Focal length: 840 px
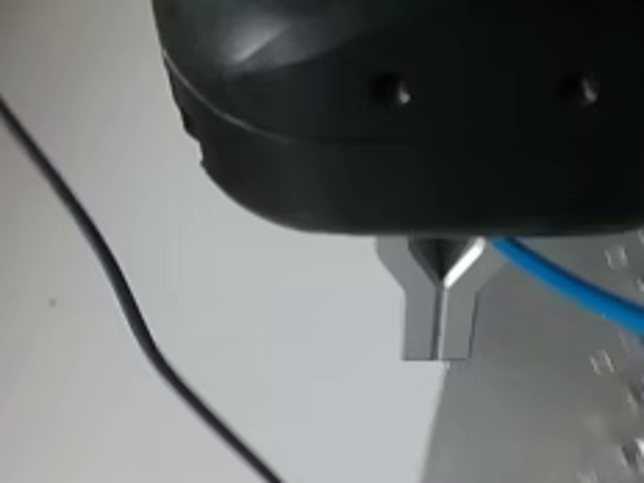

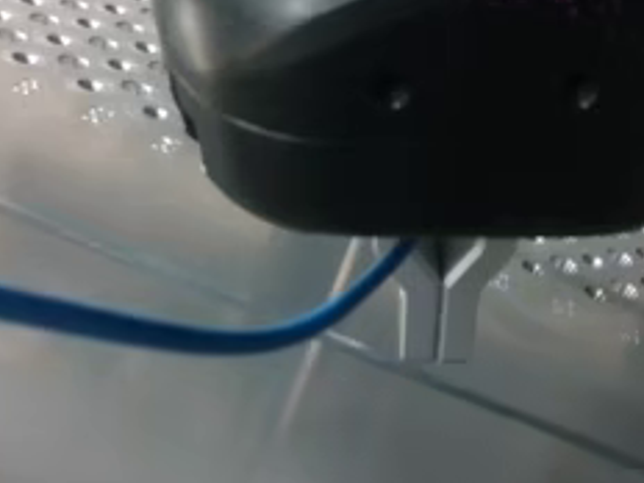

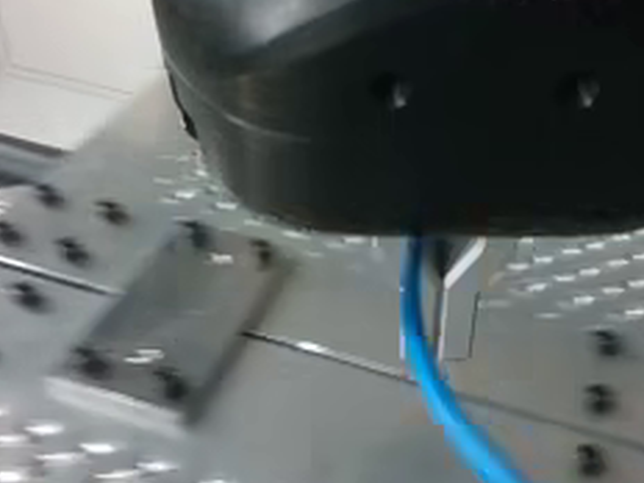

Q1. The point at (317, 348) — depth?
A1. 31 cm

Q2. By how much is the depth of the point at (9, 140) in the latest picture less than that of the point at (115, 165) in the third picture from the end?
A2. 111 cm

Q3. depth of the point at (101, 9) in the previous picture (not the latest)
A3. 30 cm

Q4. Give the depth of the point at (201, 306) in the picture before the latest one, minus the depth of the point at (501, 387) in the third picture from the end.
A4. -7 cm

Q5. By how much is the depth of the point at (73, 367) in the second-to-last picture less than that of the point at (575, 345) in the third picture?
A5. 16 cm

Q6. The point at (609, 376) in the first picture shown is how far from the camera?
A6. 25 cm

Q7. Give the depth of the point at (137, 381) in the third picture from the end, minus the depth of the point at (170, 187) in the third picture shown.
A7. 88 cm

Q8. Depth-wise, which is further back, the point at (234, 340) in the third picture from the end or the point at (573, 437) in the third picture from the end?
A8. The point at (234, 340) in the third picture from the end

